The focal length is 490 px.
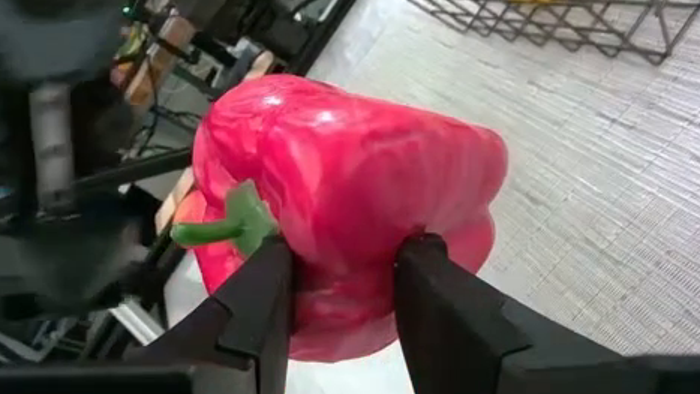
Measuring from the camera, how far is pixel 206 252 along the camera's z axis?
11.9 cm

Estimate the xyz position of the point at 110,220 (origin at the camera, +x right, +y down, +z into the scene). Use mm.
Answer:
(-110, 11, 214)

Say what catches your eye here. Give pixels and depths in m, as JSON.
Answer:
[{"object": "green stem", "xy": [224, 223], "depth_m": 0.110}]

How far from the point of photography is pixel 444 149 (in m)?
0.105

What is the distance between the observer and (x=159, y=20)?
142.1 cm

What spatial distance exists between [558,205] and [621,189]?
3.1 centimetres

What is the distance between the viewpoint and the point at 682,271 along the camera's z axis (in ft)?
0.717

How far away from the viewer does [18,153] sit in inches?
7.81

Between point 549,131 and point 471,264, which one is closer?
point 471,264

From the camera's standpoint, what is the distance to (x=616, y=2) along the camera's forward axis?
0.953 ft

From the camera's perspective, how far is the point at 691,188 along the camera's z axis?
229 mm

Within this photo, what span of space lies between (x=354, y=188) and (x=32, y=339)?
114.00 inches

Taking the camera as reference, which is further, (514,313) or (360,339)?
(360,339)

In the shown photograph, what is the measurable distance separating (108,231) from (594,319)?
225 mm

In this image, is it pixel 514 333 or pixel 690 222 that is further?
pixel 690 222

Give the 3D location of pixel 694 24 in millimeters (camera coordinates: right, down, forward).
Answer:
(173, -87, 255)

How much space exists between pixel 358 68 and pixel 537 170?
24.7 centimetres

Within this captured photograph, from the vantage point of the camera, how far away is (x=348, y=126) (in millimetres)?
96
